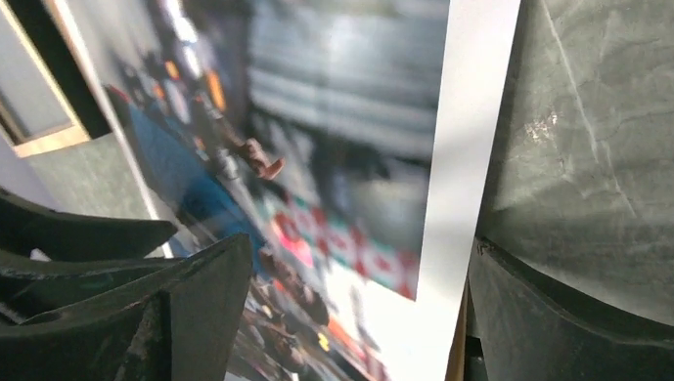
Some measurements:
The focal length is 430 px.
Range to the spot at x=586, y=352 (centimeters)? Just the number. 6.1
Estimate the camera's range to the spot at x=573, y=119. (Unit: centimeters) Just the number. 10.6
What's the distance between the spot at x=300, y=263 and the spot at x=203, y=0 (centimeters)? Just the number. 13.7
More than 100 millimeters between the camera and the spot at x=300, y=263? Yep
